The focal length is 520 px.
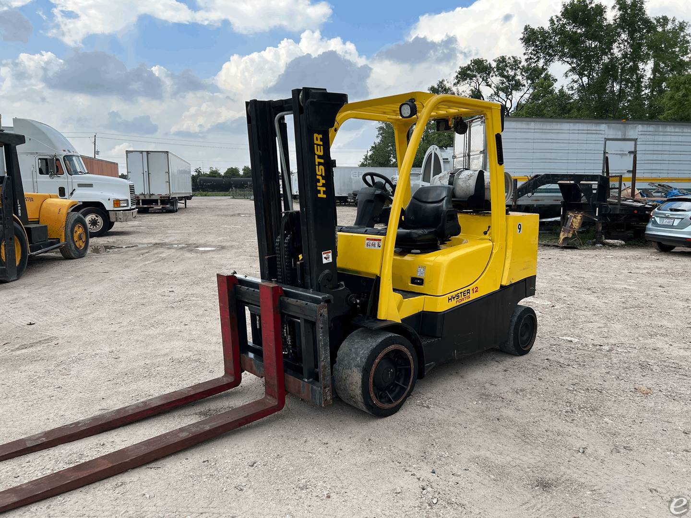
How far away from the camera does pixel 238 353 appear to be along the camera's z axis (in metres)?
4.46

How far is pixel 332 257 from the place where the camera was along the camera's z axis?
397cm

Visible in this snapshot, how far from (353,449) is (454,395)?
1.28 metres

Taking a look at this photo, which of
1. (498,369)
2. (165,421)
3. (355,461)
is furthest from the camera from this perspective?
(498,369)

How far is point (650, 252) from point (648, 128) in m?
7.04

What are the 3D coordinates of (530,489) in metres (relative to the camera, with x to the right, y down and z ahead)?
(1.11, 1.39, 3.16)

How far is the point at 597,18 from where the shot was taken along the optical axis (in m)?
31.8

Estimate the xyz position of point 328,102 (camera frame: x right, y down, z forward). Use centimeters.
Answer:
(-12, -111, 371)

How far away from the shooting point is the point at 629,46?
32594 millimetres

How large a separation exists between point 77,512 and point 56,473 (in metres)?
0.36

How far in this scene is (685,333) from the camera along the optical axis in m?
6.43

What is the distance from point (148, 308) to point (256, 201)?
434cm

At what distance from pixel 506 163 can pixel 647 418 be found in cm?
1397

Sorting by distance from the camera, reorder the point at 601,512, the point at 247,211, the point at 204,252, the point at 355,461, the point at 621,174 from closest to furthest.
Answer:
1. the point at 601,512
2. the point at 355,461
3. the point at 204,252
4. the point at 621,174
5. the point at 247,211

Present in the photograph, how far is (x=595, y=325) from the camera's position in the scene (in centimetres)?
671

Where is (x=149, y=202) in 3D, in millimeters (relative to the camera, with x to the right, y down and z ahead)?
(-11411, -3282, 30516)

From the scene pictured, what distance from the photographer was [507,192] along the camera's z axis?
5.18m

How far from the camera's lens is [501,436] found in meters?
3.81

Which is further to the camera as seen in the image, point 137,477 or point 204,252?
point 204,252

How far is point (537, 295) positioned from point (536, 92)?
3342 centimetres

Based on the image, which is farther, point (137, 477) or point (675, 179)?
point (675, 179)

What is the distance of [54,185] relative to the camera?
53.8 ft

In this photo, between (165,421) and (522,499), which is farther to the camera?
(165,421)
